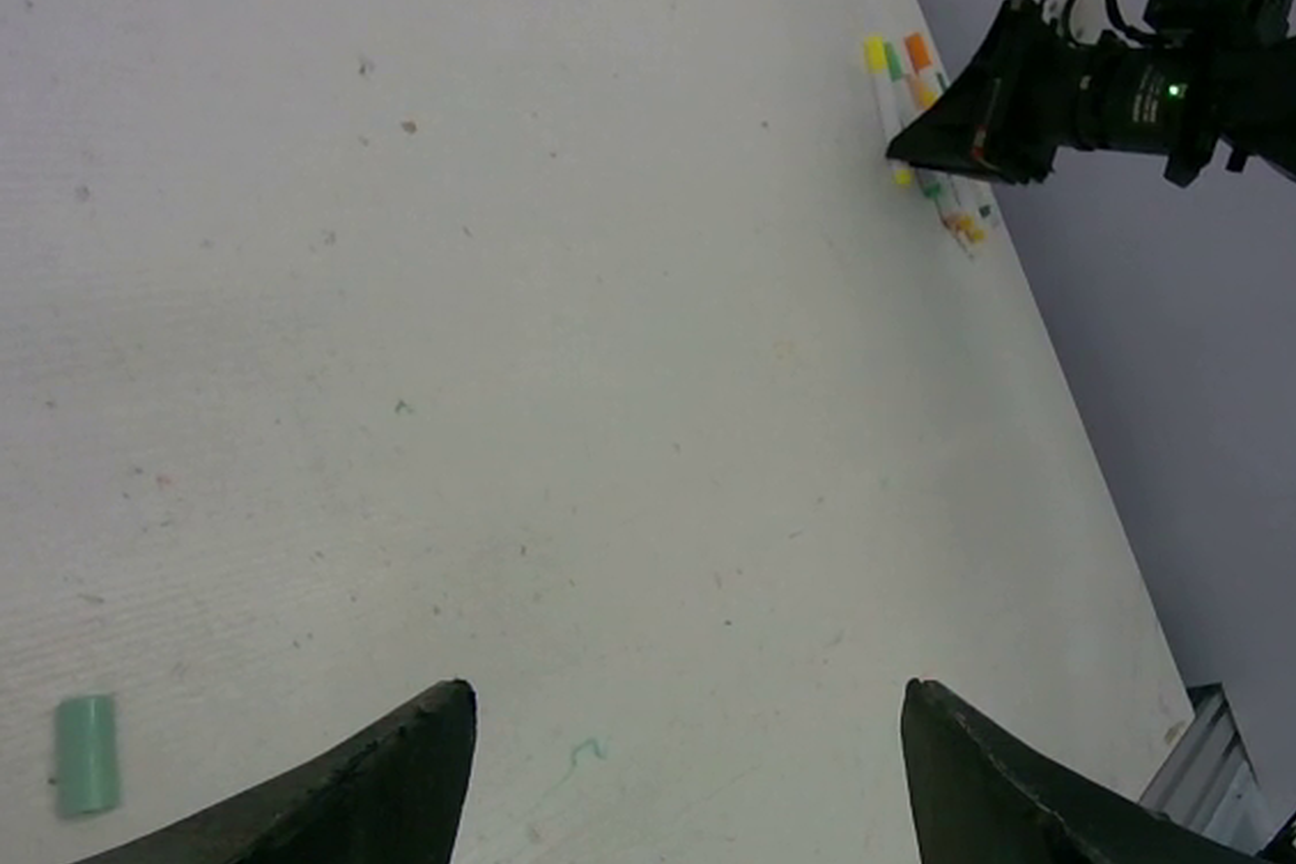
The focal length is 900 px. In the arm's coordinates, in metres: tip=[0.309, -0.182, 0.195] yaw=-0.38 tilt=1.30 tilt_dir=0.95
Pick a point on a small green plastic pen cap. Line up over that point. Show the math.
Small green plastic pen cap: pixel (88, 791)
Where the gripper would land: (331, 781)
Gap right in the picture ≈ -0.063 m
Gap up in the picture ≈ -0.008 m
Picture right, in the arm's axes = (cos(yaw), sin(yaw)) = (cos(-0.38), sin(-0.38)) = (0.929, -0.371)
Picture up, in the arm's axes = (-sin(yaw), cos(yaw)) = (0.371, 0.929)
Move = gap right × picture right + gap up × picture up = -0.063 × (0.929, -0.371) + (-0.008) × (0.371, 0.929) = (-0.061, 0.016) m
Goal = tip + move = (0.309, -0.182) + (-0.061, 0.016) = (0.248, -0.166) m
Length of the move = √((-0.061)² + 0.016²) = 0.063 m
Lined up to begin with (within 0.02 m)? 0.063 ≥ 0.02, so no
